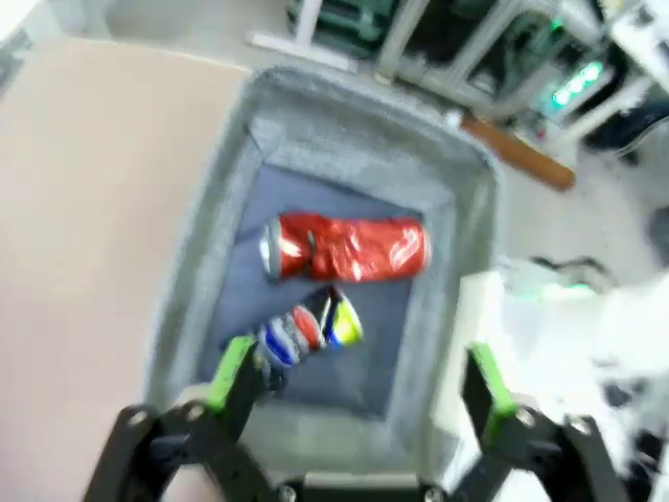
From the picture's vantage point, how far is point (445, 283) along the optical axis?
315 mm

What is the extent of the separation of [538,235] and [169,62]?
1528mm

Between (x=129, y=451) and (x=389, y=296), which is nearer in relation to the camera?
(x=129, y=451)

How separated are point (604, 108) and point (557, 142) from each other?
12.61 inches

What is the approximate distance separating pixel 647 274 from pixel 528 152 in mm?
1128

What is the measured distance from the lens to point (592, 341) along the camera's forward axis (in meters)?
0.36

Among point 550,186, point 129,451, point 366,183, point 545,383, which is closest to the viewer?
point 129,451

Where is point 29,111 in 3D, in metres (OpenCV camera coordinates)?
(-0.331, -0.158, 0.293)

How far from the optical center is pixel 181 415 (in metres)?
0.09

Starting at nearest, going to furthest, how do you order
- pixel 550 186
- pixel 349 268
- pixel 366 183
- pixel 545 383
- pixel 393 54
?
pixel 349 268
pixel 366 183
pixel 545 383
pixel 393 54
pixel 550 186

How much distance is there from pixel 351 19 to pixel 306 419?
1310 millimetres

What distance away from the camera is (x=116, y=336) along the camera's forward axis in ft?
0.92

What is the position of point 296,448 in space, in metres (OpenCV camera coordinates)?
(-0.031, 0.154, 0.278)

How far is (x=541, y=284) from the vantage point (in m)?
0.54

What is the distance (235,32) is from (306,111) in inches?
54.40

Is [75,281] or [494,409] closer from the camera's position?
[494,409]

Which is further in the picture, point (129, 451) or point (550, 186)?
point (550, 186)

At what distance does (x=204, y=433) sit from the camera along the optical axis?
86 mm

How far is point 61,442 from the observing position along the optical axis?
242mm

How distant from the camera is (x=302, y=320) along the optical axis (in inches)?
11.02

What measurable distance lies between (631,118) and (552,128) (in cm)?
39.8

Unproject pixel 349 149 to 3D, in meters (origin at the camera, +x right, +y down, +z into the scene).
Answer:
(0.013, -0.092, 0.317)

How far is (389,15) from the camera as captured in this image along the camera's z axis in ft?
3.70
